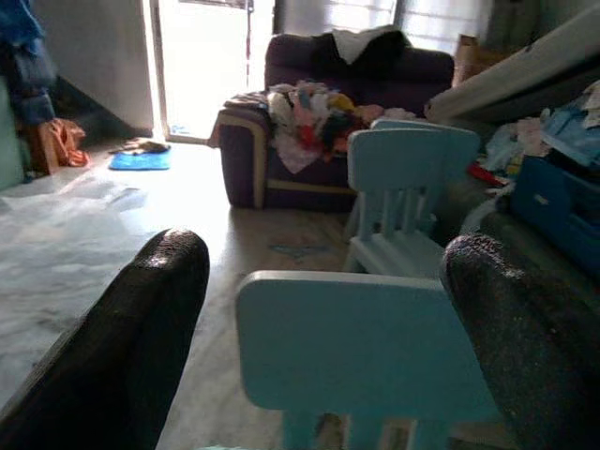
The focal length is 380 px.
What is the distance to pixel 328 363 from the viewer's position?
0.493m

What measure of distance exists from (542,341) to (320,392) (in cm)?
48.8

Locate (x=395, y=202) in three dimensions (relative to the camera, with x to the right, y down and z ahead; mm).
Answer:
(305, -81, 1287)

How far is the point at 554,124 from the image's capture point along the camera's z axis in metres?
1.093

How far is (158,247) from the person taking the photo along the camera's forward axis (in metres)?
0.088

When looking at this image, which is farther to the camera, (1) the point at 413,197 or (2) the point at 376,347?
(1) the point at 413,197

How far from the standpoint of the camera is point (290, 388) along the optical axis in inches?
19.92

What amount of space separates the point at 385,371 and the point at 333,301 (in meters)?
0.126

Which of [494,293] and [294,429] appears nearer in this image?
[494,293]

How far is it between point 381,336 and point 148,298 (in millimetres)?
449

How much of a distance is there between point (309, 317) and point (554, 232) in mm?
870

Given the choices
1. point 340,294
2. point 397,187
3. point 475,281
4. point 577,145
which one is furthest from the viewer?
point 397,187

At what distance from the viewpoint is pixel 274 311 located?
470 mm

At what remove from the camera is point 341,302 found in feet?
1.531

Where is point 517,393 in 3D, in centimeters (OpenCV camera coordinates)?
(4.1, 3.2, 7.3)

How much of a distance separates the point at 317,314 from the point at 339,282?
5.0 centimetres

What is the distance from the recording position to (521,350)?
71 mm

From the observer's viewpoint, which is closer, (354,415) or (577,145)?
(354,415)

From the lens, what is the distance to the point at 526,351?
0.070 meters

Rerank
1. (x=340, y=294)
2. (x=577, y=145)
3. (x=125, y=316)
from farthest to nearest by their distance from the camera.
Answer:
(x=577, y=145) > (x=340, y=294) > (x=125, y=316)

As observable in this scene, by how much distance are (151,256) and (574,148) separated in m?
1.192

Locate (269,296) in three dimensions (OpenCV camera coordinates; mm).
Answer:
(-43, 86, 465)

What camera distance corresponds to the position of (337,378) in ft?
1.643
